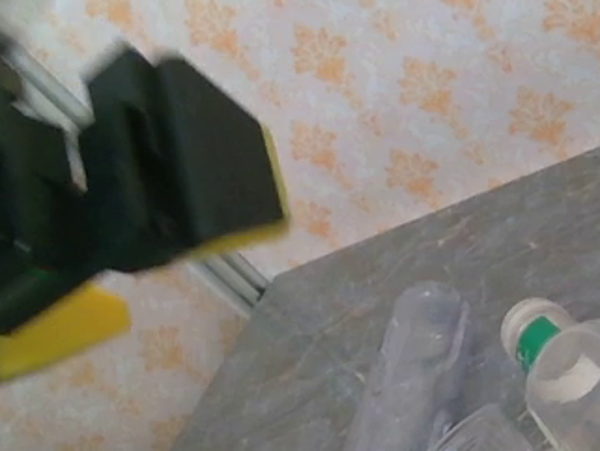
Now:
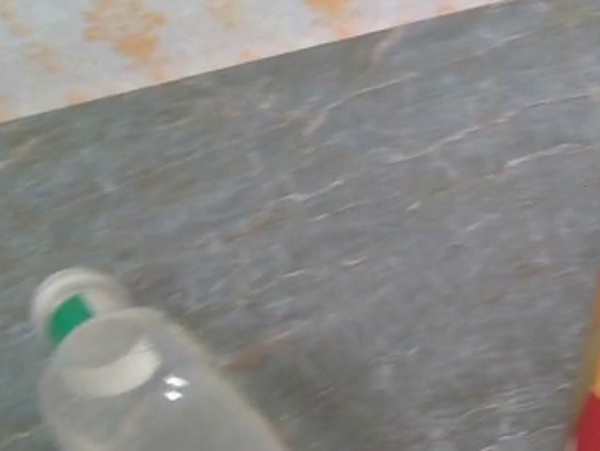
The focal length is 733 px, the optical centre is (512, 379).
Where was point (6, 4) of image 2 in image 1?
[455, 115]
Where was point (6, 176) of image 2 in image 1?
[448, 248]
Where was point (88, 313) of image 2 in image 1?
[554, 331]
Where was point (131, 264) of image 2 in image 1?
[561, 303]
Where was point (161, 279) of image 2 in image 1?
[589, 312]
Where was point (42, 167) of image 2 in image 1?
[475, 237]
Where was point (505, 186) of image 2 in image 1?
out of view
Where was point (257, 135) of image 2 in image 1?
out of view
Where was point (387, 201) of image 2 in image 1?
out of view
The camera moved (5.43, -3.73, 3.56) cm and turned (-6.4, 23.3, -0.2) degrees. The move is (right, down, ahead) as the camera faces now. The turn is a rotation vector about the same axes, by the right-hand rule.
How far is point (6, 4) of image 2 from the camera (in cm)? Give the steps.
In image 1: (455, 115)
Lens distortion: too large to triangulate
Depth by eye ≈ 47.0 cm
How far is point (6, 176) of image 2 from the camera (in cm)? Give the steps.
In image 1: (448, 248)
Lens distortion: too large to triangulate
Depth by eye ≈ 48.6 cm
